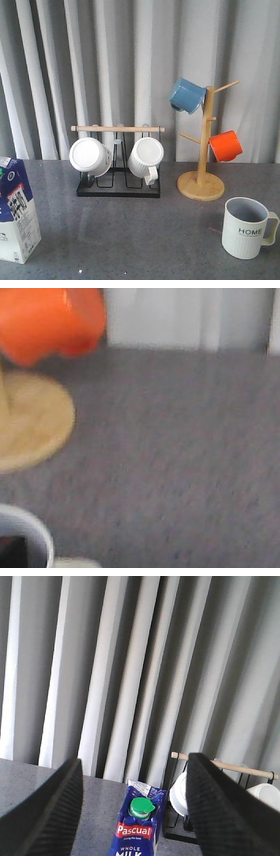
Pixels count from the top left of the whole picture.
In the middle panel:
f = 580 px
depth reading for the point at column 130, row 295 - 61.1 cm.
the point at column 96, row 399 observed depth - 58.2 cm.
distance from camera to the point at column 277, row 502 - 48.4 cm.
